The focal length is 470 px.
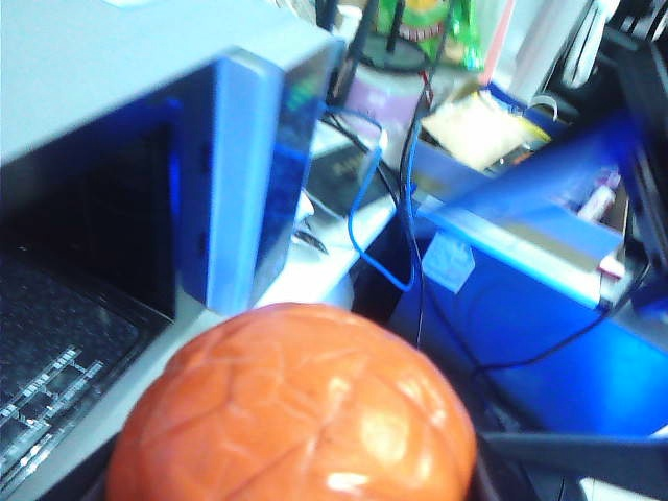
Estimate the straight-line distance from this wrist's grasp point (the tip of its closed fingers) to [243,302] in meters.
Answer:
0.335

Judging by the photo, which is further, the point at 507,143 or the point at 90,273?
the point at 507,143

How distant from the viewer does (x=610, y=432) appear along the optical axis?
69.7cm

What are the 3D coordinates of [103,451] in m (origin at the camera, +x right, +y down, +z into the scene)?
(-0.043, 0.036, 0.086)

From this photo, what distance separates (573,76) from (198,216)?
76.97 inches

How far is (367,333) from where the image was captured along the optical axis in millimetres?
95

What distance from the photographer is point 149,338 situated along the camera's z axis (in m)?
0.370

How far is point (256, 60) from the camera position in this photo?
0.270 m

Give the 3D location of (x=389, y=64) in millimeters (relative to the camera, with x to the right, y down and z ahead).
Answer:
(74, -296, 750)

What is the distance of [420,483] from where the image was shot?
7.5 cm

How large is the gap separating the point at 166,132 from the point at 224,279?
0.167 metres

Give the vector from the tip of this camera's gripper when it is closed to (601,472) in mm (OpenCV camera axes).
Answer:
(80, 22, 35)

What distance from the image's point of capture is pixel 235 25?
0.947 ft

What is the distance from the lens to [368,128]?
71.0 cm

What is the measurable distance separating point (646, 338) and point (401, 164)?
382 mm

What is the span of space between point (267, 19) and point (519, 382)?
2.105ft

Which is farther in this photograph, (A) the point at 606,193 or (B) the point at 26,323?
(A) the point at 606,193

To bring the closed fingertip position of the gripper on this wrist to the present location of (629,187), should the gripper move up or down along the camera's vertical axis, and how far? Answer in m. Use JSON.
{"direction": "up", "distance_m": 0.061}

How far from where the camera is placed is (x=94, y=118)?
196 millimetres

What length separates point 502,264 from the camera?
2.101 ft

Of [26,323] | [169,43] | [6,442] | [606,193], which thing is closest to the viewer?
[169,43]

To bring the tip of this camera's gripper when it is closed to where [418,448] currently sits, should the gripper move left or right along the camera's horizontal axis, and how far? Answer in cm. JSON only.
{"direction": "right", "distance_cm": 2.2}

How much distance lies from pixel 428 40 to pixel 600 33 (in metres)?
1.346

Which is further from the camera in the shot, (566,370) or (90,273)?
(566,370)

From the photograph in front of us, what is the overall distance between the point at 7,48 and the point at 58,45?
0.070 ft

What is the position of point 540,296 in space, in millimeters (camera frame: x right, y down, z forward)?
(264, 61, 636)

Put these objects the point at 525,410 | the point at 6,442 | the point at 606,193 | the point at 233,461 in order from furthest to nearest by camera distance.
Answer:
the point at 525,410
the point at 606,193
the point at 6,442
the point at 233,461
